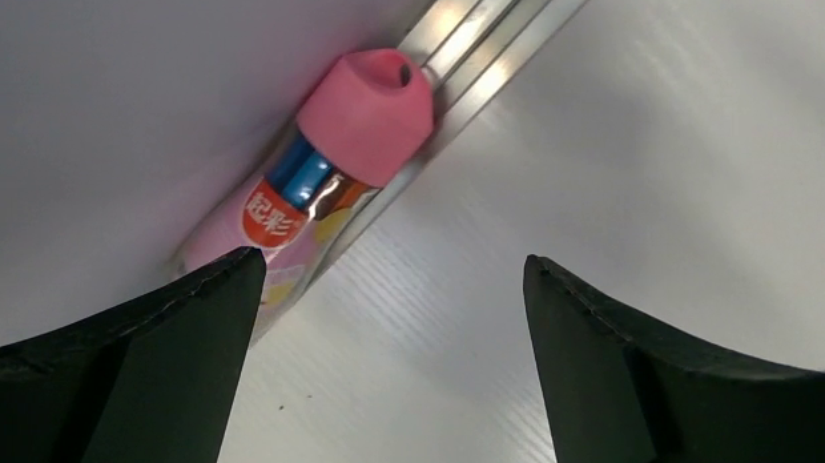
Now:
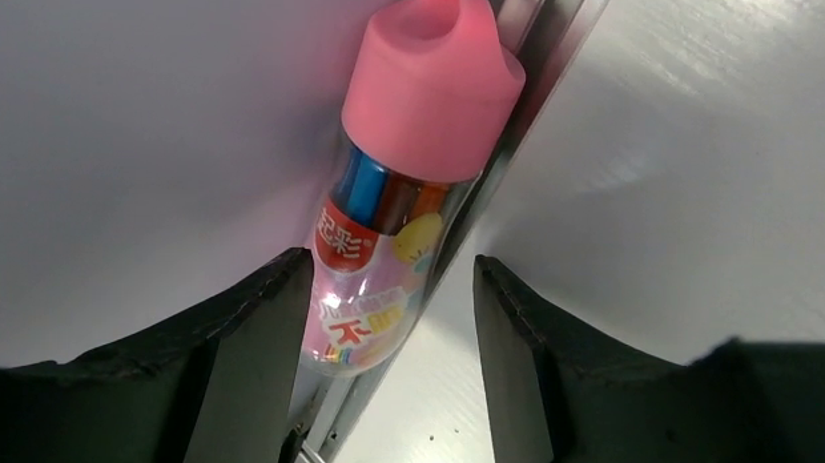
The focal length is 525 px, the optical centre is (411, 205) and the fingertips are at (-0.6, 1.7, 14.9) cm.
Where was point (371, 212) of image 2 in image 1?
[306, 199]
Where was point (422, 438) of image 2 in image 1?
[269, 406]
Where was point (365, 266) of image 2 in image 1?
[287, 243]
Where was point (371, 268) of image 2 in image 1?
[291, 245]
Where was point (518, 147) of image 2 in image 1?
[416, 176]
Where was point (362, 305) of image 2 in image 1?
[272, 277]
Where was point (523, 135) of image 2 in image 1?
[419, 166]
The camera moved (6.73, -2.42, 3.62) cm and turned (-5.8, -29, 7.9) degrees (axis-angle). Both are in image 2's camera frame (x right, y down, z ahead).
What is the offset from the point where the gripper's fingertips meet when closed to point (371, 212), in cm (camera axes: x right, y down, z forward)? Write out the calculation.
In image 1: (306, 199)
Lens distortion: small
Corrected for the turn = (306, 199) rotated by (5.8, 29, -7.9) degrees = (574, 140)
Parallax in x = 574 − 371 = 203 px
Pixels from centre = 574 − 411 = 163 px
Depth = (focal length × move right − pixels from centre × move ahead) / parallax = (525 × 6.73 − 163 × 3.62) / 203 = (3533.25 − 590.06) / 203 = 2943.19 / 203 = 14.5 cm
Right of the camera = (x − centre x) × depth / focal length = (371 − 411) × 14.5 / 525 = -1.1 cm
Down from the camera = (y − centre y) × depth / focal length = (212 − 205) × 14.5 / 525 = 0.2 cm
Offset = (right, down, depth) − fingertips = (-1.1, 0.2, 14.5) − (-0.6, 1.7, 14.9) = (-0.5, -1.5, -0.4) cm
Would the fingertips close on that exact spot? maybe
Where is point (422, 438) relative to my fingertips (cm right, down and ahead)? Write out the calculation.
In image 1: (269, 406)
Lens distortion: small
Corrected for the turn = (269, 406) rotated by (5.8, 29, -7.9) degrees = (565, 346)
Parallax in x = 565 − 422 = 143 px
Pixels from centre = 565 − 411 = 154 px
Depth = (focal length × move right − pixels from centre × move ahead) / parallax = (525 × 6.73 − 154 × 3.62) / 143 = (3533.25 − 557.48) / 143 = 2975.77 / 143 = 20.8 cm
Right of the camera = (x − centre x) × depth / focal length = (422 − 411) × 20.8 / 525 = 0.4 cm
Down from the camera = (y − centre y) × depth / focal length = (438 − 205) × 20.8 / 525 = 9.2 cm
Offset = (right, down, depth) − fingertips = (0.4, 9.2, 20.8) − (-0.6, 1.7, 14.9) = (1.0, 7.5, 5.9) cm
Would the fingertips close on that exact spot? no
